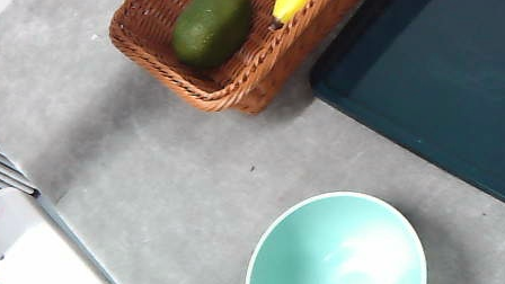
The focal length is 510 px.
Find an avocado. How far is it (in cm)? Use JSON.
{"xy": [213, 26], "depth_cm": 46.6}
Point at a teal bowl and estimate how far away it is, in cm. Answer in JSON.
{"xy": [340, 257], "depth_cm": 38.2}
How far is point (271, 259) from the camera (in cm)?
34.9
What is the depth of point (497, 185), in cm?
35.7
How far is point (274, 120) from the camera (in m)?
0.454
